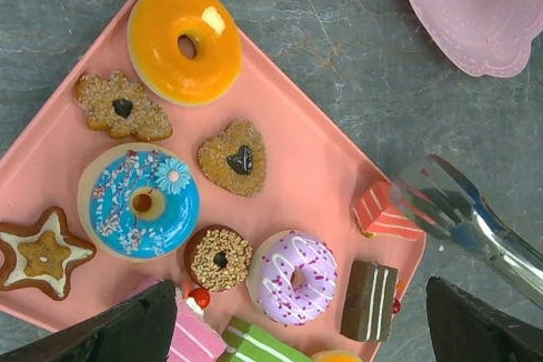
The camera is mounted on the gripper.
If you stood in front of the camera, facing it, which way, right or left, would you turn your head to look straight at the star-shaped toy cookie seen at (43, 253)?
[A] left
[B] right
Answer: [B] right
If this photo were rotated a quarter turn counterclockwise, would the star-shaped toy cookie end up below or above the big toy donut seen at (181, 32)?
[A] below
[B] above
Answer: [A] below
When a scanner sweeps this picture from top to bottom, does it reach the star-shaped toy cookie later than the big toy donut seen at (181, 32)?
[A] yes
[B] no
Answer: [A] yes
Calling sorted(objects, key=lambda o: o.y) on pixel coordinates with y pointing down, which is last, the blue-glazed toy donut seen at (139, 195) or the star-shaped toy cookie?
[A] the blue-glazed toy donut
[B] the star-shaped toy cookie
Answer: [B] the star-shaped toy cookie
